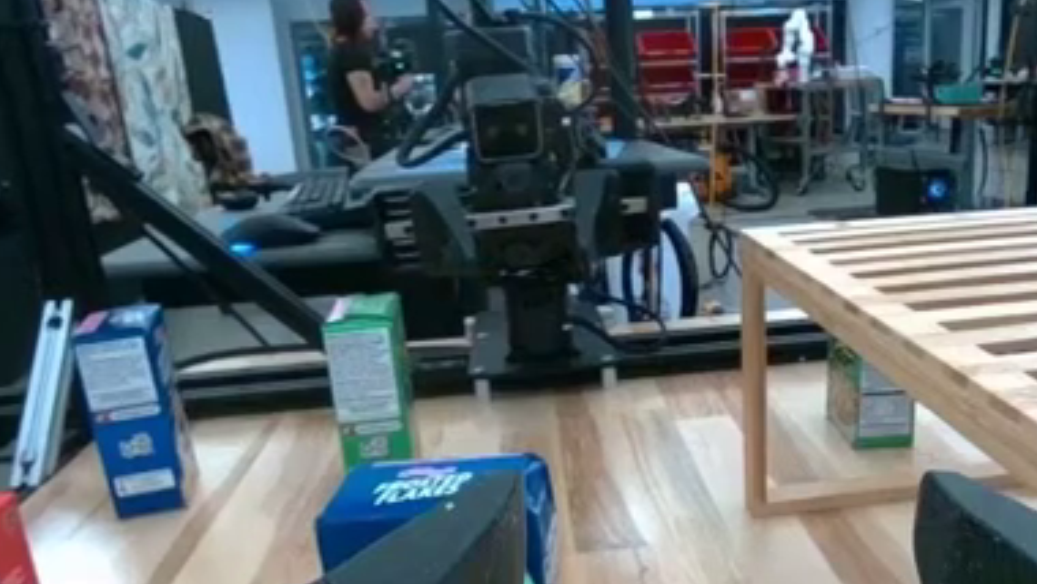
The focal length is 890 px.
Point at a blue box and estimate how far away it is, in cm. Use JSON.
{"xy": [132, 405], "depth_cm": 55.0}
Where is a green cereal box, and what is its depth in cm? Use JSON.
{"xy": [364, 326], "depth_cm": 54.2}
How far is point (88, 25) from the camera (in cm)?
343.2
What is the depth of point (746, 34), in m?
4.459
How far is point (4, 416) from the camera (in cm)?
78.7
